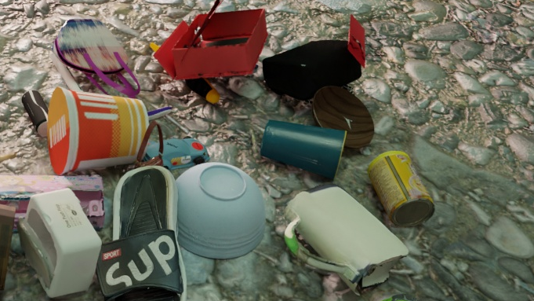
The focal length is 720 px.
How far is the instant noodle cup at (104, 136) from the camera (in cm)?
104.5
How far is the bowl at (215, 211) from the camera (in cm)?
99.9
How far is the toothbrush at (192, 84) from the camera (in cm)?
125.5
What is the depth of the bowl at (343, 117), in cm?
118.8
